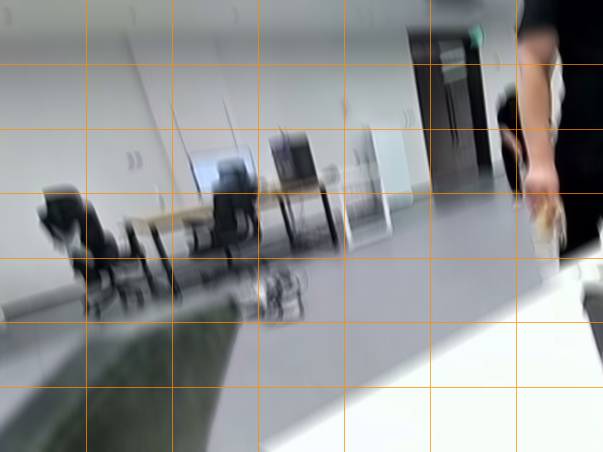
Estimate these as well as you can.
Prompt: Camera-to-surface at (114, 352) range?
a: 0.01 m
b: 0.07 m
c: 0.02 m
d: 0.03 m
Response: b

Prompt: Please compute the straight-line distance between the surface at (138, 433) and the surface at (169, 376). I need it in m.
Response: 0.01 m

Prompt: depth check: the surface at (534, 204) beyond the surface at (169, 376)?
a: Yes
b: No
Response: a

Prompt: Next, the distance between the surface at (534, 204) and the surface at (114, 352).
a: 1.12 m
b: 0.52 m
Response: a

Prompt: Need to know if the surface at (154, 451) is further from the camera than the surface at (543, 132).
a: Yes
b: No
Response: b

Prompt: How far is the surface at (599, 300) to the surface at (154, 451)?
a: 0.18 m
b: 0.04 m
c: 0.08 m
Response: c

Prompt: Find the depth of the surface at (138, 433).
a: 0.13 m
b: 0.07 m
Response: b

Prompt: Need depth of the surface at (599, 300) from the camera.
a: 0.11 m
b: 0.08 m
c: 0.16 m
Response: b

